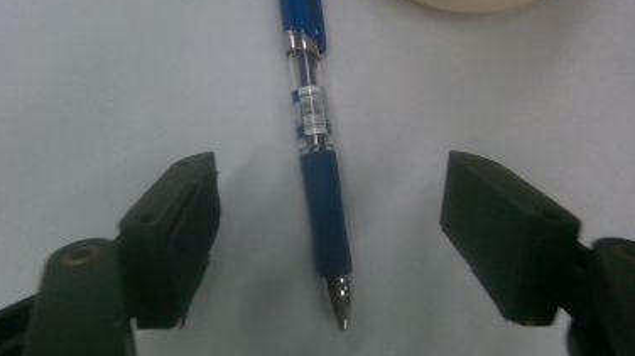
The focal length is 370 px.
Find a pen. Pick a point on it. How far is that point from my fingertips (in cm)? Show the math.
Where the fingertips would meet: pixel (328, 174), depth ≈ 11.2 cm
Pen: pixel (331, 231), depth ≈ 11.3 cm
Ahead = object depth − fingertip depth = 11.3 − 11.2 = 0.1 cm
Right of the fingertips ≈ 0.1 cm
Down from the fingertips ≈ 1.8 cm
Total distance = √(ahead² + right² + down²) = √(0.1² + 0.1² + 1.8²) = 1.8 cm
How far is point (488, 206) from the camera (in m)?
0.079
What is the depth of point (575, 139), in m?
0.136
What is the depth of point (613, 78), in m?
0.143
